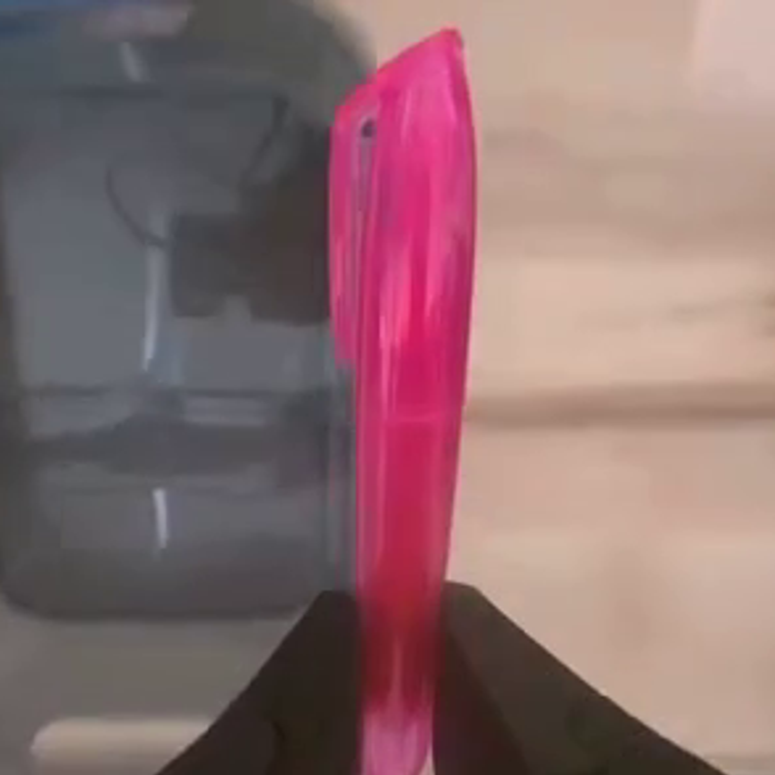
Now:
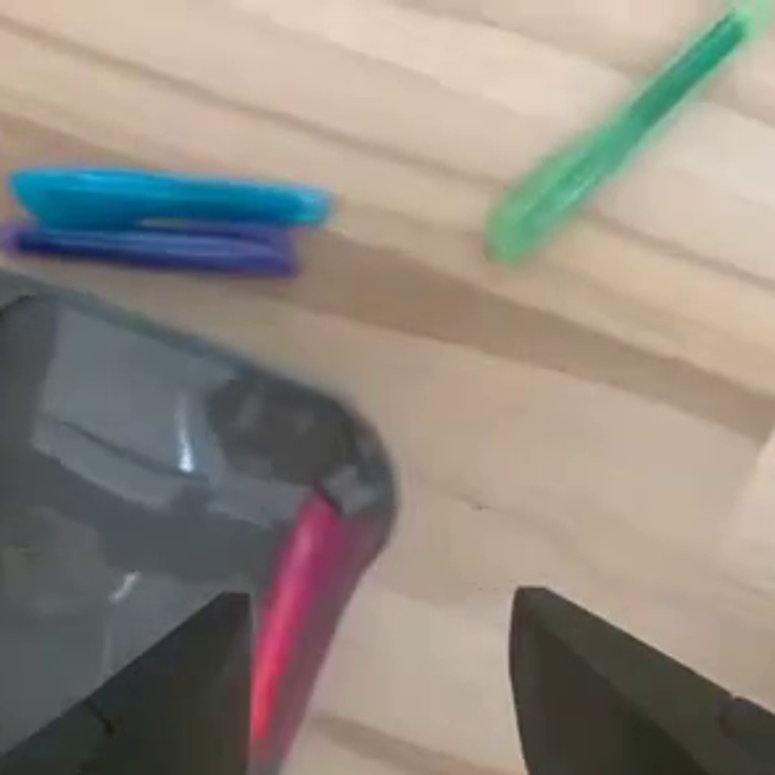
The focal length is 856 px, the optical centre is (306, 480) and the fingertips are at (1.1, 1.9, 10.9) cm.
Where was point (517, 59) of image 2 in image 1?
out of view
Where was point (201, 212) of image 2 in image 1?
out of view
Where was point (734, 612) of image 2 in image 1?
[724, 153]
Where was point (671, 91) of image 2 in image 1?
out of view
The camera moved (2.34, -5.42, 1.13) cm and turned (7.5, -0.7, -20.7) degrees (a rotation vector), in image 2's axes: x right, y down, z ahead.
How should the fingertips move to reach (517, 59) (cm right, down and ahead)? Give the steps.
Match in image 1: out of view, so can't triangulate
Depth ~ 23.4 cm
Right of the camera = (x - centre x) * depth / focal length = (517 - 306) * 23.4 / 856 = 5.8 cm
Down from the camera = (y - centre y) * depth / focal length = (59 - 480) * 23.4 / 856 = -11.5 cm
Offset = (right, down, depth) - fingertips = (5.8, -11.5, 23.4) - (1.1, 1.9, 10.9) = (4.7, -13.4, 12.5) cm
Between the fingers? no
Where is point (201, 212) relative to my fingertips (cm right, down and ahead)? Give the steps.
Match in image 1: out of view, so can't triangulate
Depth ~ 23.9 cm
Right of the camera = (x - centre x) * depth / focal length = (201 - 306) * 23.9 / 856 = -2.9 cm
Down from the camera = (y - centre y) * depth / focal length = (212 - 480) * 23.9 / 856 = -7.5 cm
Offset = (right, down, depth) - fingertips = (-2.9, -7.5, 23.9) - (1.1, 1.9, 10.9) = (-4.0, -9.4, 13.0) cm
Between the fingers? no
